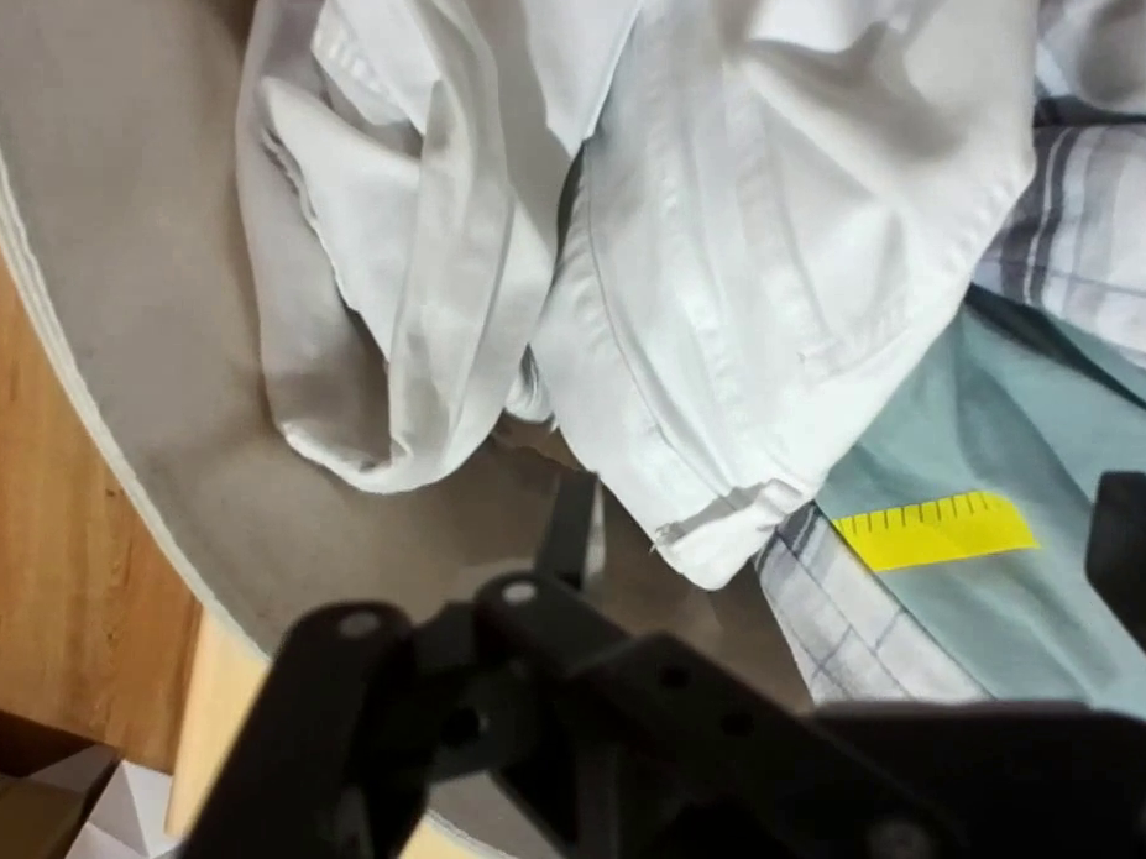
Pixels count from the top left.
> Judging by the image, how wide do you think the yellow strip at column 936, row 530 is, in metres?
Looks like 0.019 m.
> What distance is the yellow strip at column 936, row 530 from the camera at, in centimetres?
26.9 cm, roughly.
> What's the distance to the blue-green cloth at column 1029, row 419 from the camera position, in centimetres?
Somewhere near 24.7 cm.
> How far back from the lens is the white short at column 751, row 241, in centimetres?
About 25.4 cm from the camera.
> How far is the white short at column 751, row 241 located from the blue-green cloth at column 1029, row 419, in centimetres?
I get 9.1 cm.
